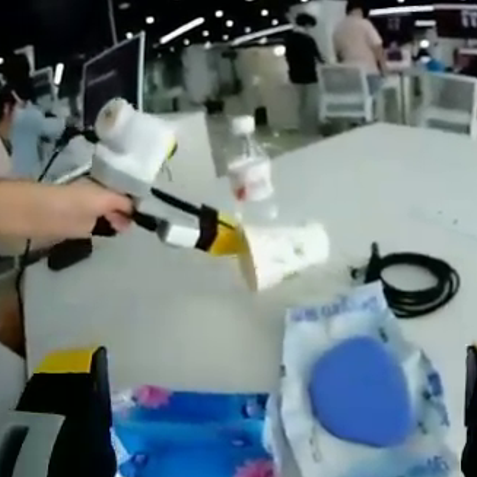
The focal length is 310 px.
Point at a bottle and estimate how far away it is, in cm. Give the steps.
Location: (247, 164)
Edges: (227, 173), (269, 167)
Size in pixels = sqrt((269 - 227)^2 + (173 - 167)^2) = 42 px
Physical size: about 5.8 cm
Depth = focal length * physical size / size in pixels = 310 * 5.8 / 42 = 42.8 cm
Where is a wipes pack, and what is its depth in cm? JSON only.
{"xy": [363, 412], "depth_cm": 19.2}
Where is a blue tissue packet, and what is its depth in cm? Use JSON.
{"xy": [193, 448], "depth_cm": 17.3}
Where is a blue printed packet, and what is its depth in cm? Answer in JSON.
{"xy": [347, 476], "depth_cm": 14.8}
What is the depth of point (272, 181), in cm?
66.8
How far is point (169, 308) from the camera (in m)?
0.336
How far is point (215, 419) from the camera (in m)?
0.200
